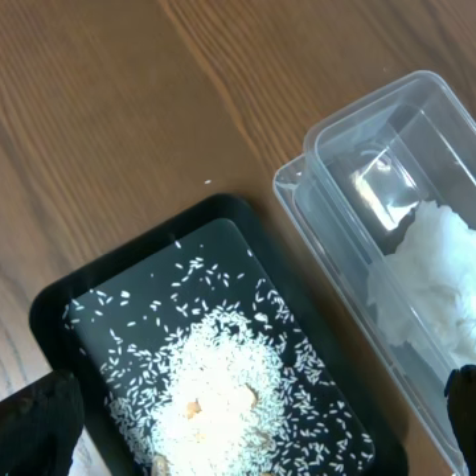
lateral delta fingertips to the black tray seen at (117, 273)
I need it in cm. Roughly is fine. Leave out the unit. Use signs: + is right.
-12

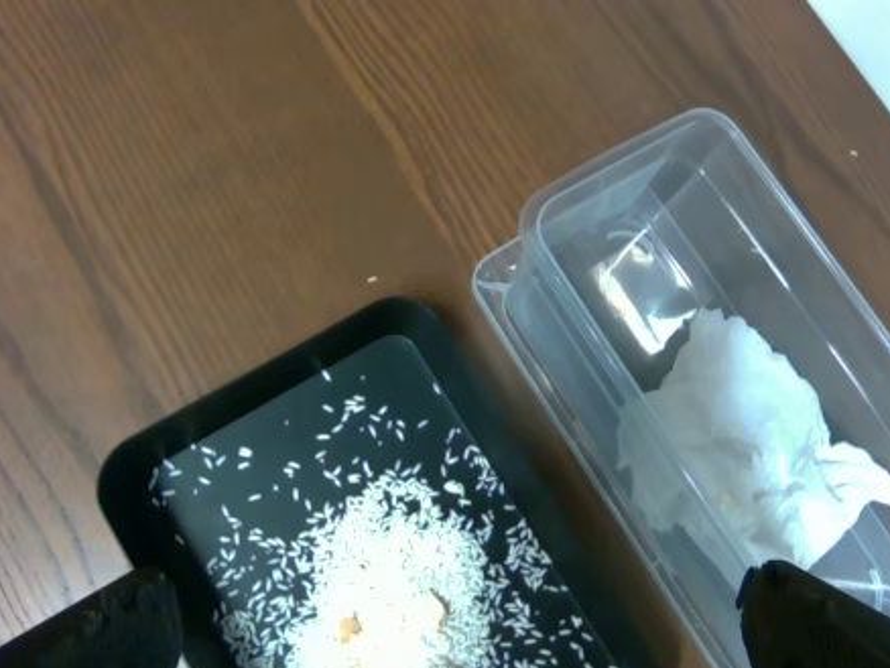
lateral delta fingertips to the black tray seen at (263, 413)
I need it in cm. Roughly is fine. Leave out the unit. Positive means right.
-11

